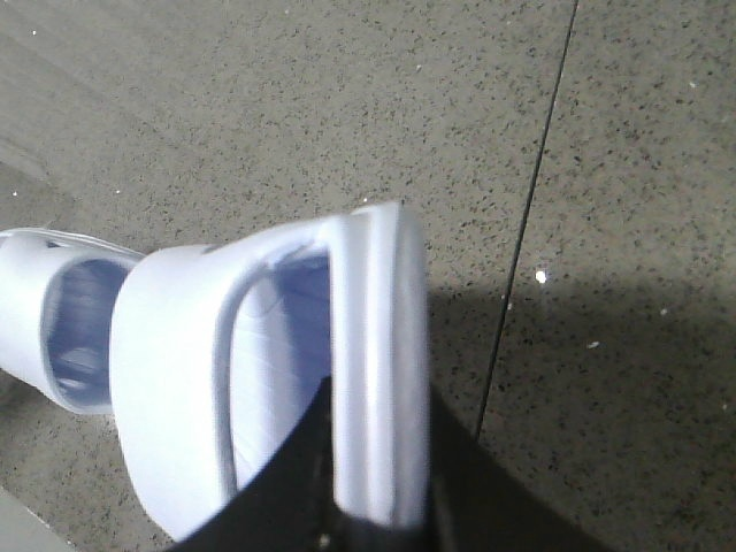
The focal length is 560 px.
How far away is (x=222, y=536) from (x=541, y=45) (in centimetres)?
32.2

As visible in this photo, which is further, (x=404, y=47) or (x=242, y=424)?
(x=404, y=47)

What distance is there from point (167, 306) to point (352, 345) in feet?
0.27

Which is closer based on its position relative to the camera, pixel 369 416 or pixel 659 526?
pixel 369 416

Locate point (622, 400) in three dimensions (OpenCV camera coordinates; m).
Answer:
(0.105, 0.056, 0.233)

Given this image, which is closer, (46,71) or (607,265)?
(607,265)

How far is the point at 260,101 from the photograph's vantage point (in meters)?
0.46

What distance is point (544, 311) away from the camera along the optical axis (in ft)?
0.87

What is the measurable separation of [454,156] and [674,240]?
0.13 meters

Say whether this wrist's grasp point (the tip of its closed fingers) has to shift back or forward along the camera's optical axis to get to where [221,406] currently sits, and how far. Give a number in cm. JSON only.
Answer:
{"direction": "forward", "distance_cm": 2.3}

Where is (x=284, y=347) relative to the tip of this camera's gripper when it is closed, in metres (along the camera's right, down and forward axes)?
(-0.024, -0.009, 0.036)

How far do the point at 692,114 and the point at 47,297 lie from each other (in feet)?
0.99

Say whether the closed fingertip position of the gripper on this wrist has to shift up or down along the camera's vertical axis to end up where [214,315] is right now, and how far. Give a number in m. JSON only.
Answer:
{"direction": "up", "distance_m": 0.019}

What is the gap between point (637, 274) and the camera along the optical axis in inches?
9.75

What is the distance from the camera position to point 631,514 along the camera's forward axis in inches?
8.53

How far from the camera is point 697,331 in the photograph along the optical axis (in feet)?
0.74

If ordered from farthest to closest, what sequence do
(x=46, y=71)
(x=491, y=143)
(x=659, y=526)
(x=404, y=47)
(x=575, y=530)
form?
(x=46, y=71), (x=404, y=47), (x=491, y=143), (x=659, y=526), (x=575, y=530)

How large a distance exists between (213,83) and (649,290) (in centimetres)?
40.7

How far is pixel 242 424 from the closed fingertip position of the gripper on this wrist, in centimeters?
4.9

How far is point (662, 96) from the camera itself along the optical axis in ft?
0.89

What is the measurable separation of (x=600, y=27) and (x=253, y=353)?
26.5 cm

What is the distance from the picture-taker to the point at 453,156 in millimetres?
328

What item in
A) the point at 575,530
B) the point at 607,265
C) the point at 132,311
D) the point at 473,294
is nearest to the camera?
the point at 575,530

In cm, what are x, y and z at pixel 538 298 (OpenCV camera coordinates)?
(8.2, 1.7, 26.8)

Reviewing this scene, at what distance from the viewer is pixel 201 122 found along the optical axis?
49.5 cm

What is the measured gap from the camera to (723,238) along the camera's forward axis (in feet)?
0.77

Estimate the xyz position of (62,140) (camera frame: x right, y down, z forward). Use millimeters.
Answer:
(-341, -137, 645)
